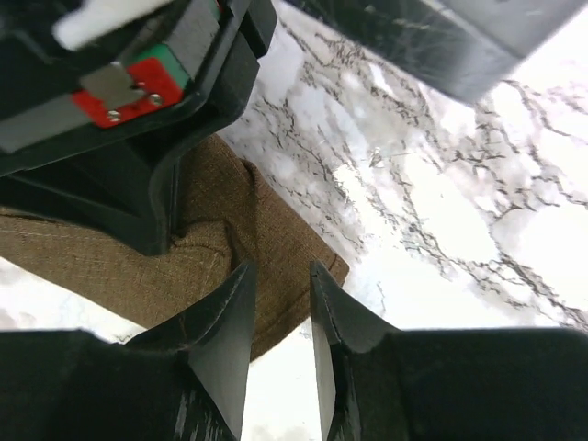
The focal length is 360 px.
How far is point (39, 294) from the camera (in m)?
0.19
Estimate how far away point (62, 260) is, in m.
0.17
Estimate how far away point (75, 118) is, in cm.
6.6
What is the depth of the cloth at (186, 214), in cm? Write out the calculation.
True span ≈ 9.9 cm
Edge pixels: (135, 322), (222, 141)
Span in pixels = √((222 - 135)² + (322 - 141)²) = 201 px
Distance = focal length · true span / span in pixels = 360 · 9.9 / 201 = 17.7 cm
